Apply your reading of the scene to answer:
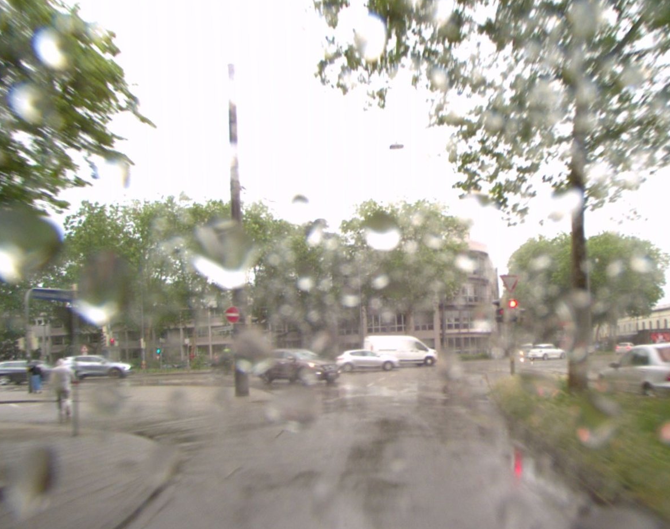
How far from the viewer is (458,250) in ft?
191

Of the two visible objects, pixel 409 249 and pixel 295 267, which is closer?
pixel 409 249

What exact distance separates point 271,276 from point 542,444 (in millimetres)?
63952

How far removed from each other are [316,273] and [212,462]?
187 feet

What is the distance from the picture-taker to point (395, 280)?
208 ft

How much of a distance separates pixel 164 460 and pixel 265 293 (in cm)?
5539

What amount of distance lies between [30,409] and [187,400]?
5.66 meters

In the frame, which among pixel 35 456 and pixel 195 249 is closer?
pixel 35 456

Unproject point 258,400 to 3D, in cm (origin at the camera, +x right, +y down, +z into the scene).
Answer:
(-248, 461, 1760)

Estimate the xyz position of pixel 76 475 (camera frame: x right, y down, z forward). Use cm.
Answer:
(-364, 304, 760)

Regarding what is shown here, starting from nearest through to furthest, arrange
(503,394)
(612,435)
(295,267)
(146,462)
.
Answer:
(612,435) → (146,462) → (503,394) → (295,267)

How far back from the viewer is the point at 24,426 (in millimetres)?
15876

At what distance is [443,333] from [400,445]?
68333 millimetres

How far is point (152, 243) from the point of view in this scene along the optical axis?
191ft

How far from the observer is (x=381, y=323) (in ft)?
255

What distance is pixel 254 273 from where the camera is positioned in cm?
7526

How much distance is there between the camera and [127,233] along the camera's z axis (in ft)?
197

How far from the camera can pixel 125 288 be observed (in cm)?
6240

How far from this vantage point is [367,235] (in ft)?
202

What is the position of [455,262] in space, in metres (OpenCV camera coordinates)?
(13.69, -0.12, 57.75)

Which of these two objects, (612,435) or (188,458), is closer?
(612,435)

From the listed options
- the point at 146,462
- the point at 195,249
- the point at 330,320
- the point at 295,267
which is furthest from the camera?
the point at 330,320

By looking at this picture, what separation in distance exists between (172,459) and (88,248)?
193 ft
